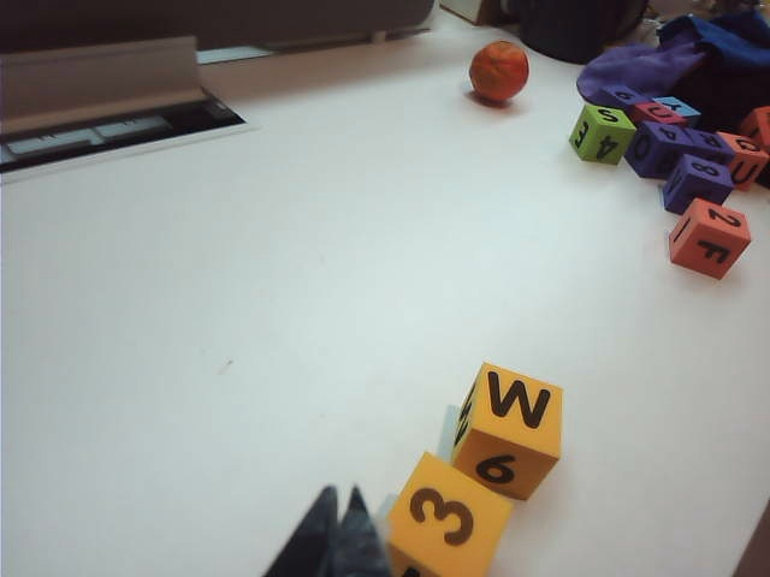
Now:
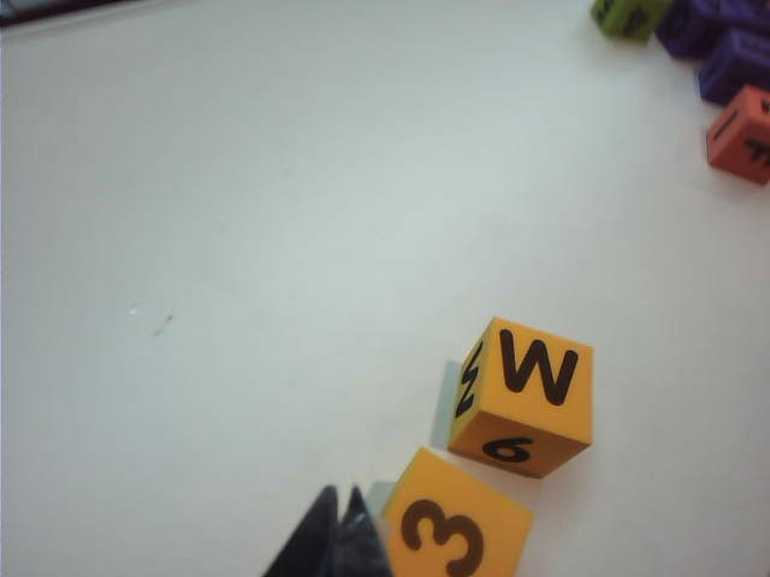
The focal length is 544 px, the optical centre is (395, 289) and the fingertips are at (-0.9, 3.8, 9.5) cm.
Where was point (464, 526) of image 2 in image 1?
[458, 508]
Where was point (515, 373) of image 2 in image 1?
[500, 403]
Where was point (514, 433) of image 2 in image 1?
[500, 451]
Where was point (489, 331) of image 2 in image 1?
[480, 373]
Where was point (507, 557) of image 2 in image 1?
[491, 534]
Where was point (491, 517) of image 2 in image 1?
[479, 504]
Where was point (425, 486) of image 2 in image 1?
[428, 479]
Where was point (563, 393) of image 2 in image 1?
[538, 420]
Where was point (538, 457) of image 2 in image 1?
[520, 477]
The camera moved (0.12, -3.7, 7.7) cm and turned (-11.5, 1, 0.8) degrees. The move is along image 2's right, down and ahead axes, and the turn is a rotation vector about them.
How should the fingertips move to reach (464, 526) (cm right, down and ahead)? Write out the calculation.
Match in image 1: (458, 508)
Lens distortion: small
With the camera's turn undone = (458, 508) rotated by (11.5, -1, -0.8) degrees = (447, 388)
Shift in y = 388 - 526 = -138 px
Pixels from centre = 388 - 289 = 99 px
Depth = (focal length * move down - pixels from centre * move ahead) / shift = (544 * (-3.7) - 99 * 7.7) / (-138) = (-2012.8 - 762.3) / (-138) = -2775.1 / (-138) = 20.1 cm
Right of the camera = (x - centre x) * depth / focal length = (464 - 395) * 20.1 / 544 = 2.5 cm
Down from the camera = (y - centre y) * depth / focal length = (526 - 289) * 20.1 / 544 = 8.8 cm
From the fingertips = (right, down, depth) - fingertips = (2.5, 8.8, 20.1) - (-0.9, 3.8, 9.5) = (3.4, 5.0, 10.6) cm
Would the fingertips close on that exact spot? no
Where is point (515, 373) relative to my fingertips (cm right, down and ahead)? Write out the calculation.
Match in image 1: (500, 403)
Lens distortion: small
With the camera's turn undone = (500, 403) rotated by (11.5, -1, -0.8) degrees = (489, 291)
Shift in y = 291 - 373 = -82 px
Pixels from centre = 291 - 289 = 2 px
Depth = (focal length * move down - pixels from centre * move ahead) / shift = (544 * (-3.7) - 2 * 7.7) / (-82) = (-2012.8 - 15.4) / (-82) = -2028.2 / (-82) = 24.7 cm
Right of the camera = (x - centre x) * depth / focal length = (515 - 395) * 24.7 / 544 = 5.4 cm
Down from the camera = (y - centre y) * depth / focal length = (373 - 289) * 24.7 / 544 = 3.8 cm
From the fingertips = (right, down, depth) - fingertips = (5.4, 3.8, 24.7) - (-0.9, 3.8, 9.5) = (6.3, 0.0, 15.2) cm
Would the fingertips close on that exact spot? no
